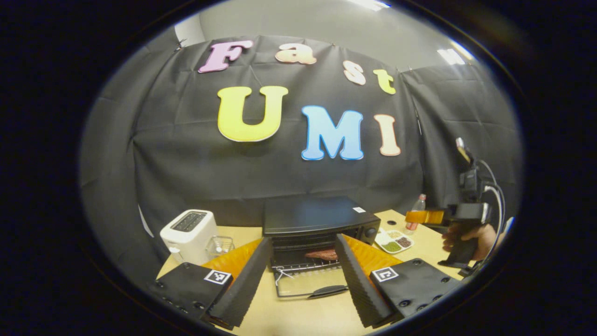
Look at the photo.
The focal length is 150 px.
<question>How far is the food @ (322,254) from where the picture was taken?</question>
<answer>Around 37.8 centimeters.</answer>
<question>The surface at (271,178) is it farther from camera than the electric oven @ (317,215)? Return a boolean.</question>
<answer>True</answer>
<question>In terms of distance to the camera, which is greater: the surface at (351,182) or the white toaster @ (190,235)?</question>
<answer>The surface at (351,182).</answer>
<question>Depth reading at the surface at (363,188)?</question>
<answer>Around 81.4 centimeters.</answer>
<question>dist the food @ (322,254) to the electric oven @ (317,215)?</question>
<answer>Around 14.2 centimeters.</answer>
